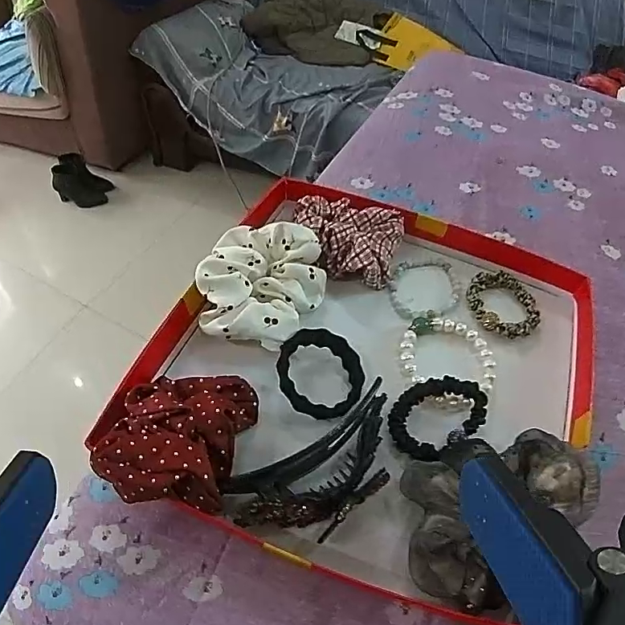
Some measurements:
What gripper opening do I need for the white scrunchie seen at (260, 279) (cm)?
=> 8.2cm or so.
